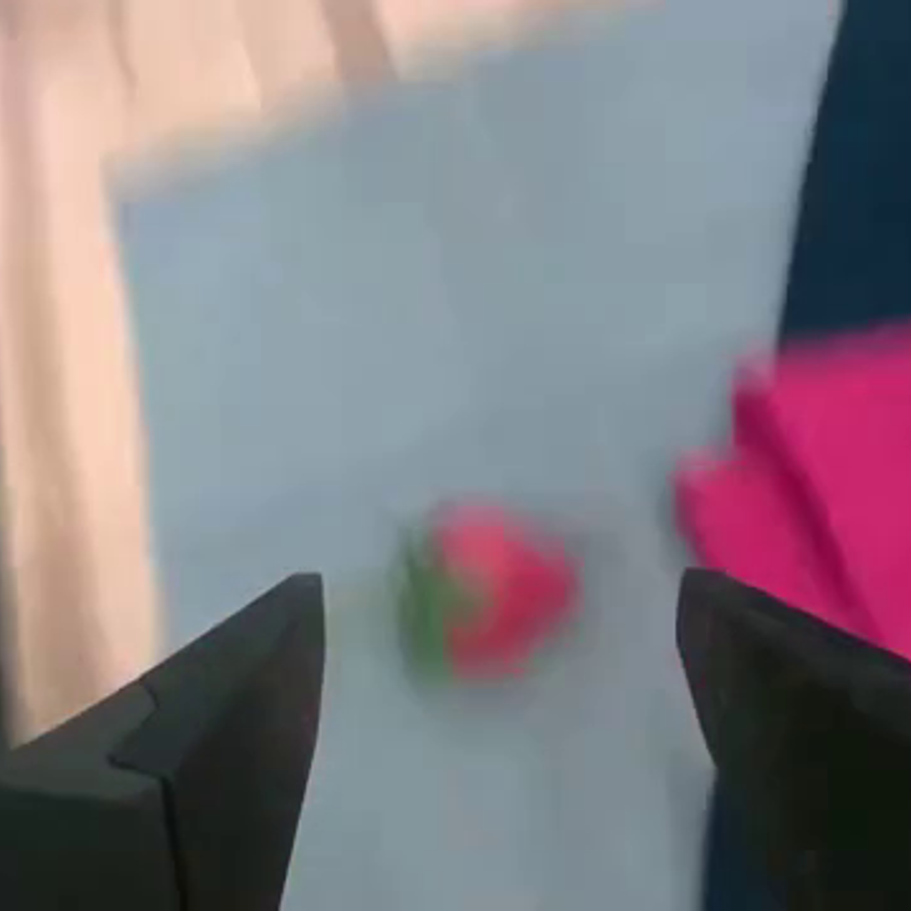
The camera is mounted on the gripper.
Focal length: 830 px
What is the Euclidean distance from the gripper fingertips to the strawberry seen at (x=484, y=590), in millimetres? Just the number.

71

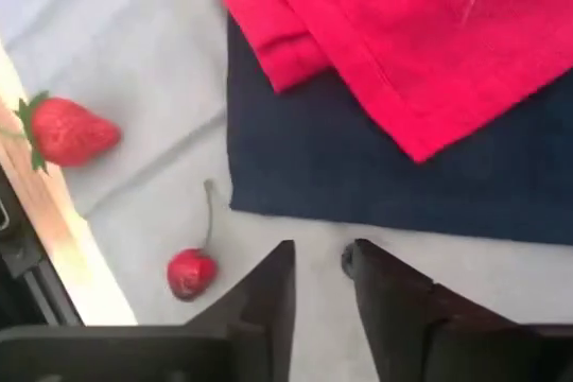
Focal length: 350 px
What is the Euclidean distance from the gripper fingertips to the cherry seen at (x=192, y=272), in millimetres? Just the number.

70

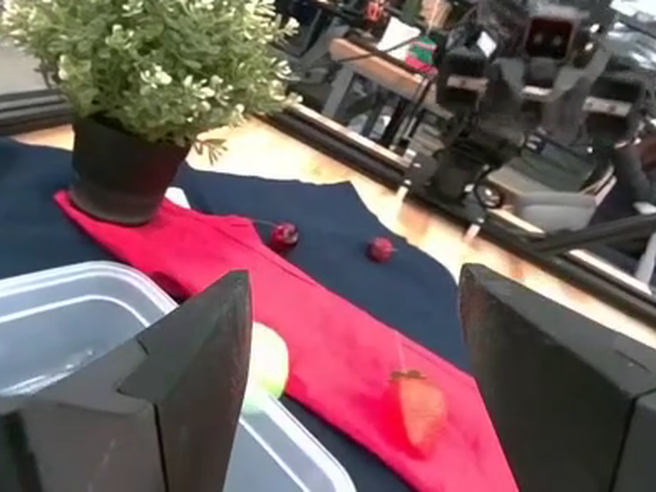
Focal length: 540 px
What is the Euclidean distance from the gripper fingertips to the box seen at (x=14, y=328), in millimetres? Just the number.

207

